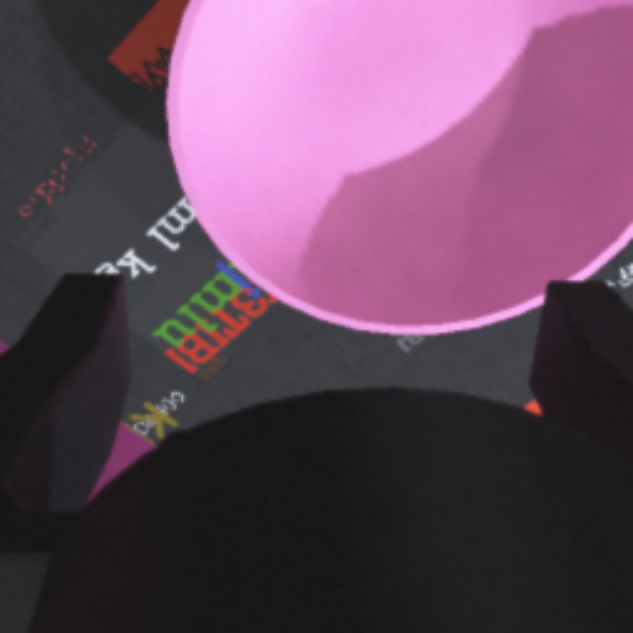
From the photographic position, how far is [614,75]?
23.0cm

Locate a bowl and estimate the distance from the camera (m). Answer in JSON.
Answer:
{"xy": [435, 80], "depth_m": 0.241}

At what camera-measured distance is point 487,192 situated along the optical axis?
0.260m

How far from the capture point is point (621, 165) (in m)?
0.237

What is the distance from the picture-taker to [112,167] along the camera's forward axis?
257mm

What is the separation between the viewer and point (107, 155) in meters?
0.254

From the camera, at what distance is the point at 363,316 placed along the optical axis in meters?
0.252

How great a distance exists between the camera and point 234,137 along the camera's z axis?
23.5 cm
